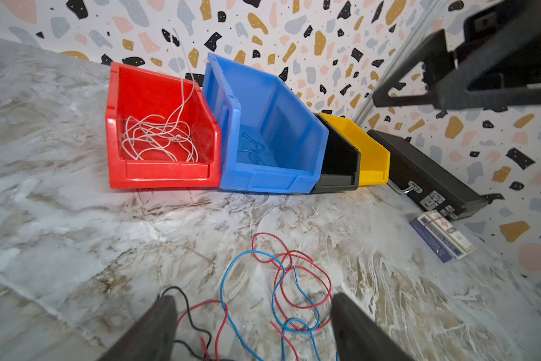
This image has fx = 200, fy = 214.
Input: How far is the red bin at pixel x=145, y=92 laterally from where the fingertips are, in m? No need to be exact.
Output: 0.17 to the left
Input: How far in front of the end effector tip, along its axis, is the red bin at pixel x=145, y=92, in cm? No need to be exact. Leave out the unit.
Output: 28
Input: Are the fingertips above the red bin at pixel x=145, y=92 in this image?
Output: no
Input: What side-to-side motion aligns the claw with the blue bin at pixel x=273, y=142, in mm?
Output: 42 to the right
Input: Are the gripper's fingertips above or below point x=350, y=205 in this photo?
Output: below
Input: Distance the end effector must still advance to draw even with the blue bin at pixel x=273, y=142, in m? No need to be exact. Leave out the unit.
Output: 0.35
